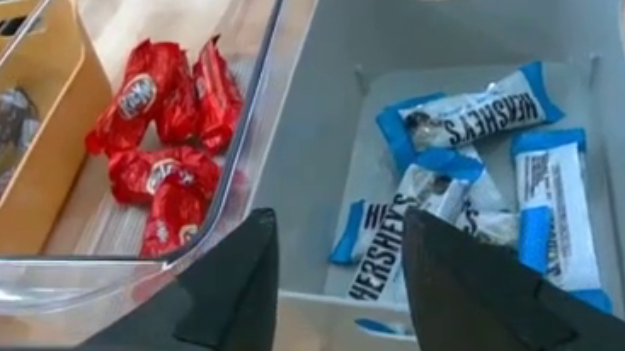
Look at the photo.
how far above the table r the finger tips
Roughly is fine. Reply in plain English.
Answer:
I'd estimate 14 cm.
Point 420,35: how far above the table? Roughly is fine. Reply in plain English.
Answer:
It's 3 cm up.
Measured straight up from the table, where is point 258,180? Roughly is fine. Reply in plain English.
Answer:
Its height is 8 cm.
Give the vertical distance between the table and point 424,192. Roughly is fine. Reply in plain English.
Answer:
Its height is 3 cm.
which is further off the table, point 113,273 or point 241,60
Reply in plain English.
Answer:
It's point 113,273.
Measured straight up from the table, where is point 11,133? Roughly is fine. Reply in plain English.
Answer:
It's 3 cm up.
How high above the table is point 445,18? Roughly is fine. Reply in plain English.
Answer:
It's 4 cm up.
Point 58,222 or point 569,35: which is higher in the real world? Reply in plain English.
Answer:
It's point 569,35.
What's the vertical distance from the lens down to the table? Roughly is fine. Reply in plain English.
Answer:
It's 23 cm up.
